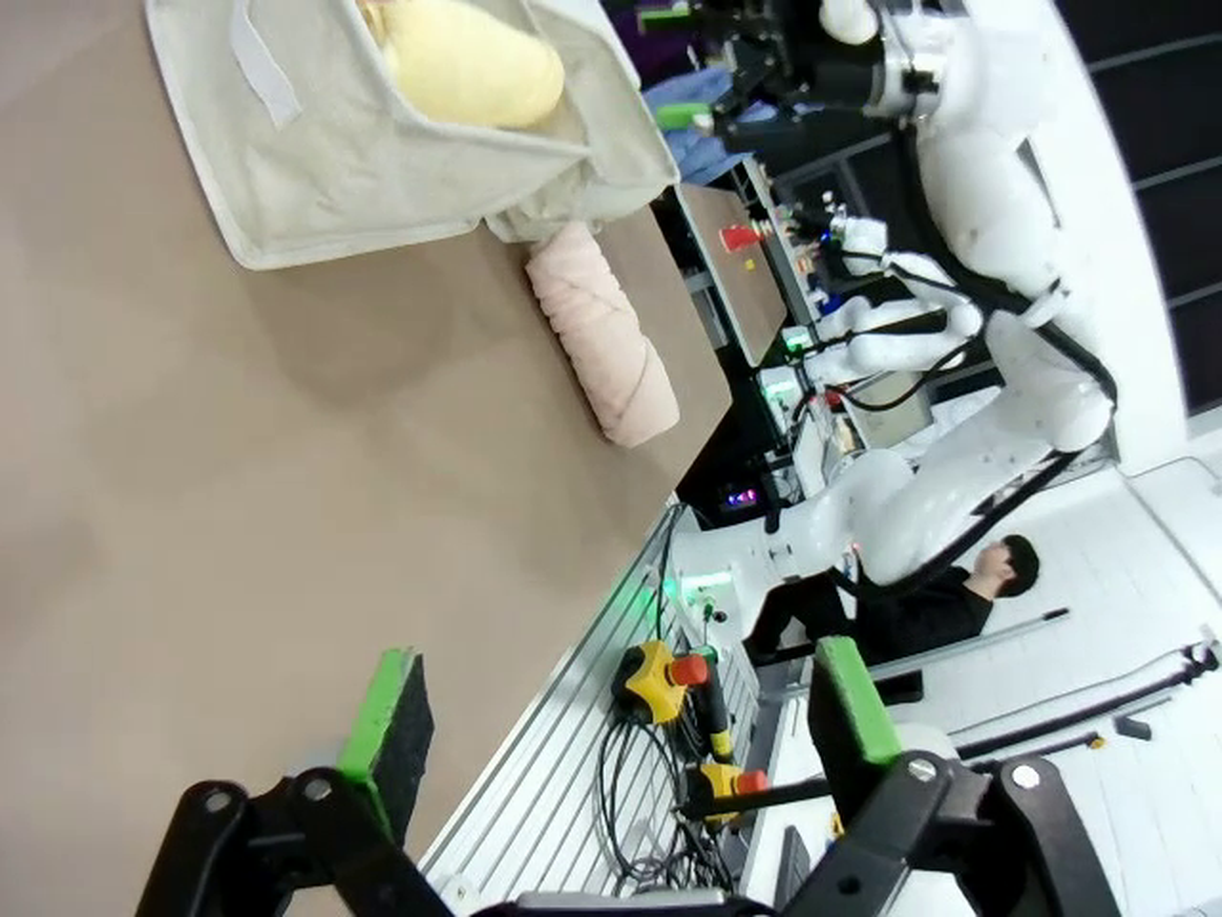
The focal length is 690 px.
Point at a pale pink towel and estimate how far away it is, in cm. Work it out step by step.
Location: (602, 329)
Edge pixels: (553, 237), (652, 438)
Span in the image = √((652 − 553)² + (438 − 237)²) = 224 px
True span ≈ 20.9 cm
Depth = focal length × true span ÷ span in the image = 690 × 20.9 ÷ 224 = 64.4 cm
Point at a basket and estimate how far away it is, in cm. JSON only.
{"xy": [323, 153], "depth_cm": 30.0}
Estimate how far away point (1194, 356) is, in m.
3.095
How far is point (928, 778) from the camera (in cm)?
8.7
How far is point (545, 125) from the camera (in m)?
0.529
